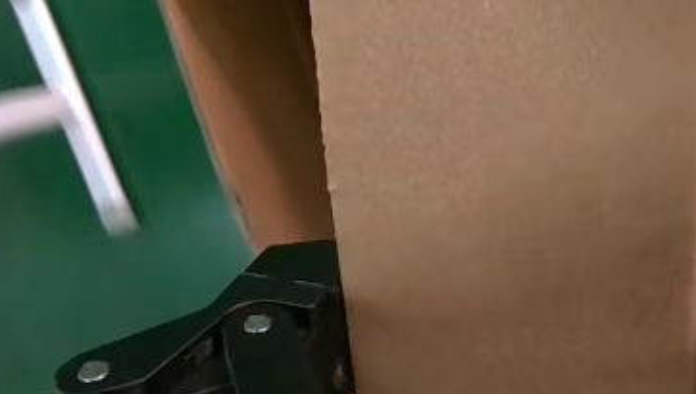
The range from the camera to the spot at pixel (112, 248) is 167 centimeters.
The depth at the spot at pixel (95, 62) is 149 centimeters.
Taking depth into account, the spot at pixel (145, 304) and the spot at pixel (172, 137) are 38 centimeters apart.
The real-world distance between the spot at pixel (95, 62) and the spot at pixel (29, 29) is approximately 13 centimeters.
